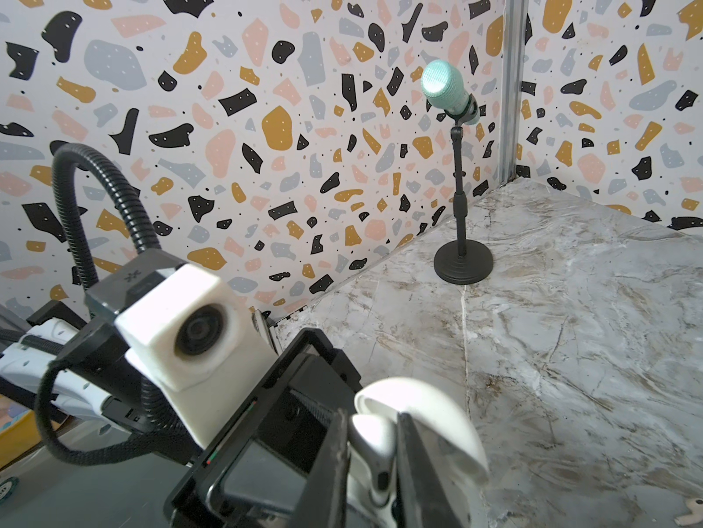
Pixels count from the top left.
Estimate how far pixel (662, 507) lies from pixel (393, 501) in the physical scene. Measure in inches. 15.3
Can you tell how far pixel (662, 507) is from the camera? Measure in inches. 10.8
Tell me the distance from the camera to pixel (693, 313). Measure in inches. 15.4
